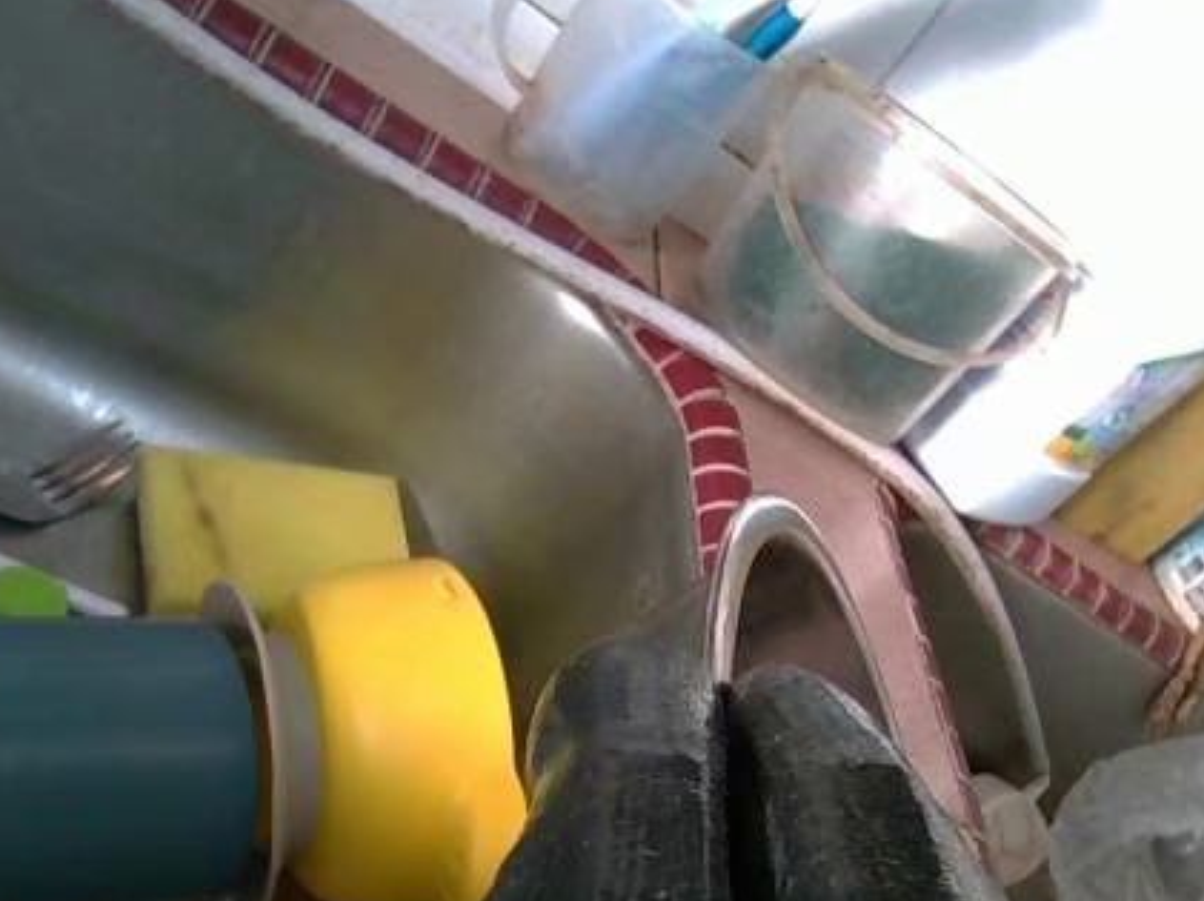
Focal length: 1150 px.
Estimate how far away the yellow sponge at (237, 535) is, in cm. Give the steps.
Real span ~ 9.2 cm
Edge pixels: (141, 528), (409, 550)
Span in pixels = sqrt((409 - 141)**2 + (550 - 528)**2) = 269 px
Distance = focal length * real span / span in pixels = 1150 * 9.2 / 269 = 39.3 cm
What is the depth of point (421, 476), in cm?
43.9
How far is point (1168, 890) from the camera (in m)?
0.488
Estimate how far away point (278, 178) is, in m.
0.364
